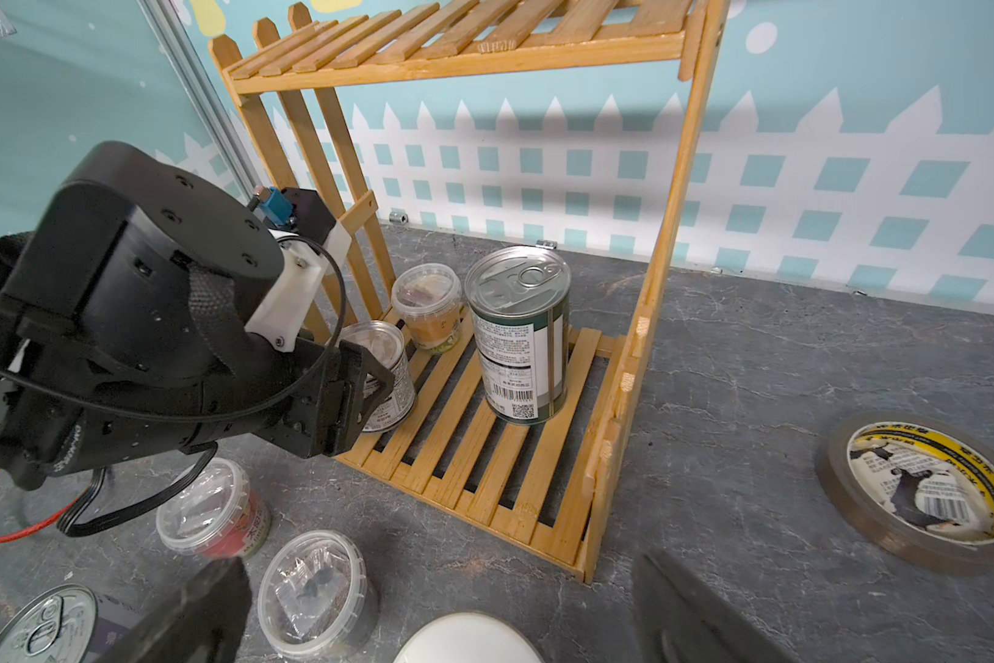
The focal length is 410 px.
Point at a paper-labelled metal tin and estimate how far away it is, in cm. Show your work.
Location: (517, 283)
Edge pixels: (511, 421), (519, 246)
Span in the image = √((519 - 511)² + (421 - 246)²) = 175 px
Real span ≈ 13.9 cm
Distance from the camera = focal length · real span / span in the image = 410 · 13.9 / 175 = 32.6 cm
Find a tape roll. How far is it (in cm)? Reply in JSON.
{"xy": [924, 489], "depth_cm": 27.2}
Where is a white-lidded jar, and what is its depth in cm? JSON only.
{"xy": [318, 596], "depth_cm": 26.5}
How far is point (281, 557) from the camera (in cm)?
28.3
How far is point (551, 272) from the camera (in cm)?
30.1
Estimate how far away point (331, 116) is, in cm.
37.2
